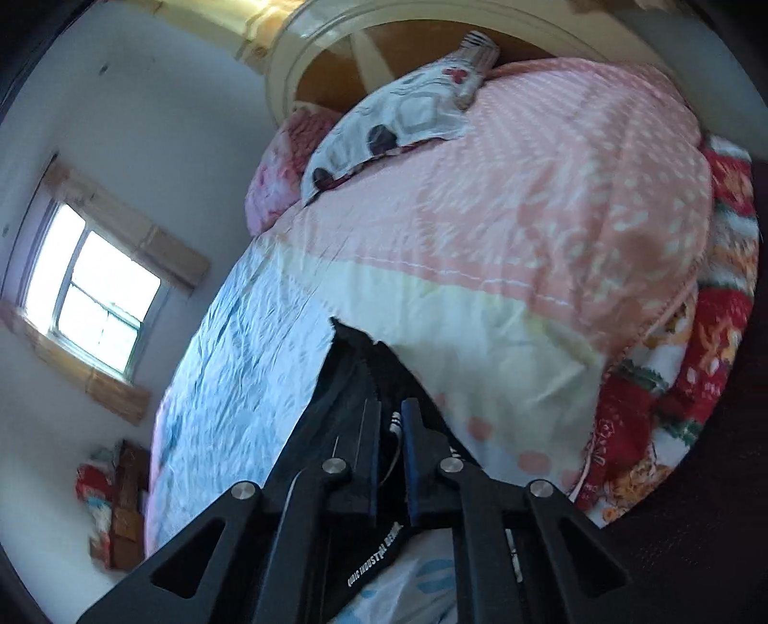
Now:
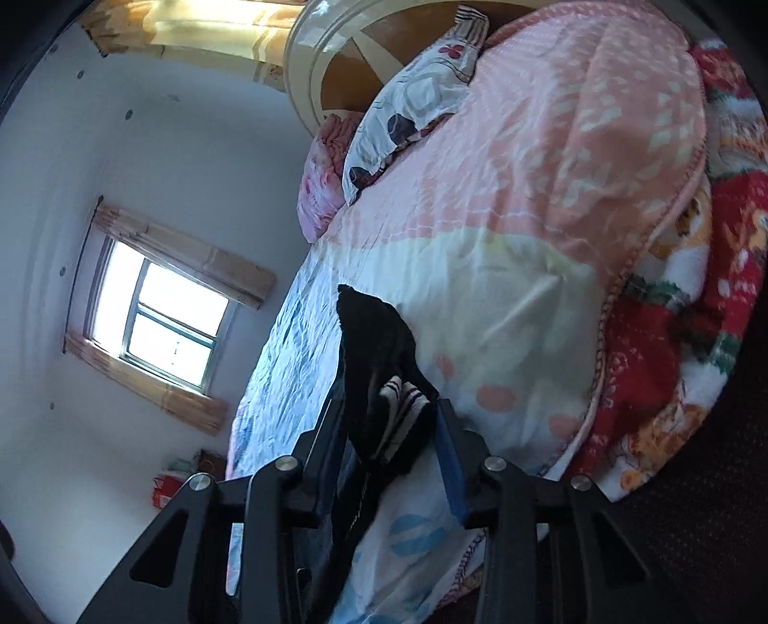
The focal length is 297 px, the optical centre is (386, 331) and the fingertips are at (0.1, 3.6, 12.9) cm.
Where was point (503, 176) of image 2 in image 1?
[540, 253]
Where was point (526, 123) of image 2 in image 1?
[557, 197]
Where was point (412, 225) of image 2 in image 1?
[405, 259]
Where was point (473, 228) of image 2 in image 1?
[508, 299]
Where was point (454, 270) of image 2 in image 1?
[493, 338]
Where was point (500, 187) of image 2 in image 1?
[538, 265]
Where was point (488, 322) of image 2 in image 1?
[526, 396]
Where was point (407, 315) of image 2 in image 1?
[410, 361]
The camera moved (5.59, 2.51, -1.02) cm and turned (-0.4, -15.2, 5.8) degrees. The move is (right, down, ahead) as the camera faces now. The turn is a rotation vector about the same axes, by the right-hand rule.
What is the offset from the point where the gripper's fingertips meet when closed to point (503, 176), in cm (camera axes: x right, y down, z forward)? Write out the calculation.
Match in image 1: (540, 253)
Lens distortion: noticeable, but triangulation still works here
With the camera's turn undone = (540, 253) rotated by (0.4, 15.2, -5.8) degrees = (648, 212)
Shift in x = 648 − 503 = 145 px
Pixels from centre = 648 − 386 = 262 px
Depth = (focal length × move right − pixels from centre × move ahead) ÷ shift = (297 × 5.59 − 262 × (-1.02)) ÷ 145 = (1660.23 − (-267.24)) ÷ 145 = 1927.47 ÷ 145 = 13.3 cm
Right of the camera ≈ 6.2 cm
Down from the camera ≈ -8.2 cm
Offset = (right, down, depth) − fingertips = (6.2, -8.2, 13.3) − (0.1, 3.6, 12.9) = (6.1, -11.8, 0.4) cm
Between the fingers? no
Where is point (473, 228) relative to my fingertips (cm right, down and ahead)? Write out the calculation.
Match in image 1: (508, 299)
Lens distortion: small
With the camera's turn undone = (508, 299) rotated by (0.4, 15.2, -5.8) degrees = (609, 273)
Shift in x = 609 − 473 = 136 px
Pixels from centre = 609 − 386 = 223 px
Depth = (focal length × move right − pixels from centre × move ahead) ÷ shift = (297 × 5.59 − 223 × (-1.02)) ÷ 136 = (1660.23 − (-227.46)) ÷ 136 = 1887.69 ÷ 136 = 13.9 cm
Right of the camera ≈ 4.4 cm
Down from the camera ≈ -5.2 cm
Offset = (right, down, depth) − fingertips = (4.4, -5.2, 13.9) − (0.1, 3.6, 12.9) = (4.3, -8.8, 1.0) cm
Between the fingers? no
